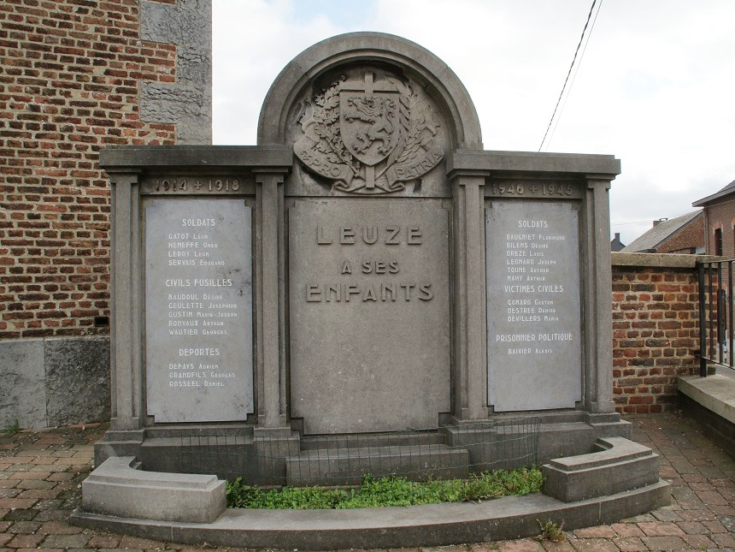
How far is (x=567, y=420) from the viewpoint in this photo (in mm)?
4880

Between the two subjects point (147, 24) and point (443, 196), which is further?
point (147, 24)

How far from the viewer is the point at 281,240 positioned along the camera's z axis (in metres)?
4.67

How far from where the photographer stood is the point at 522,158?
4803 mm

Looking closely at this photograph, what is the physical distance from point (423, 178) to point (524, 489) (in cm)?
266

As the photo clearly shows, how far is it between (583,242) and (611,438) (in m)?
1.71

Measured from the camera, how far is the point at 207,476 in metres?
3.76

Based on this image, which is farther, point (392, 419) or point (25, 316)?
point (25, 316)

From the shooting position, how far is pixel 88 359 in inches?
251

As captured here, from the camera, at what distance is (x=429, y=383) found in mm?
4848

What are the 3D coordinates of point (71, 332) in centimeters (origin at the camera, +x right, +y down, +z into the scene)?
(-334, 64, 638)

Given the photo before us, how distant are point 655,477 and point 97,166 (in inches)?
252

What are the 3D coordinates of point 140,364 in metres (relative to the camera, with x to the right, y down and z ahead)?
(-1.84, 0.71, 4.57)

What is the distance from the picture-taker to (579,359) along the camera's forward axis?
195 inches

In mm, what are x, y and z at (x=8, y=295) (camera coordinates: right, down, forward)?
(-3912, 214, 6170)

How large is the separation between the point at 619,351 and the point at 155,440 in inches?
192

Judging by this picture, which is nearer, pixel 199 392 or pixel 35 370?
pixel 199 392

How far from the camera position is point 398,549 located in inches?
139

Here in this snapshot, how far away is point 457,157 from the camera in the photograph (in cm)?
470

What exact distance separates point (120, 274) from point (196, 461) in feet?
5.29

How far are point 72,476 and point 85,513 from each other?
107 centimetres
